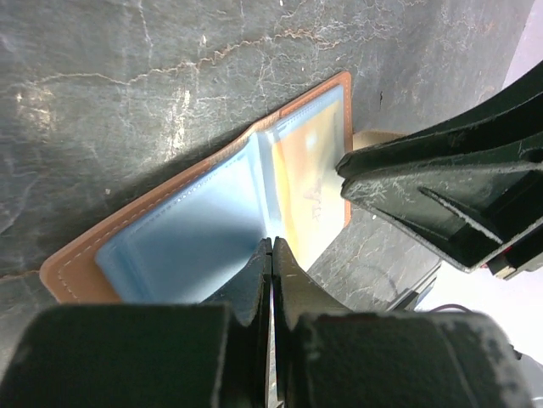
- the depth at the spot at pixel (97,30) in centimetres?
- ~8.1 centimeters
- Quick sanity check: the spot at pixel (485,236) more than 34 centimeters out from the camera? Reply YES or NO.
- NO
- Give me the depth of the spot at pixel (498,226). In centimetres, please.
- ~16.4 centimeters
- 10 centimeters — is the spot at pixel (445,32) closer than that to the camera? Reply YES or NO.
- NO
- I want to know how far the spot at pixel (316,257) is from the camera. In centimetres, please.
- ~21.3 centimeters
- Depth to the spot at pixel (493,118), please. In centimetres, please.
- ~16.5 centimeters
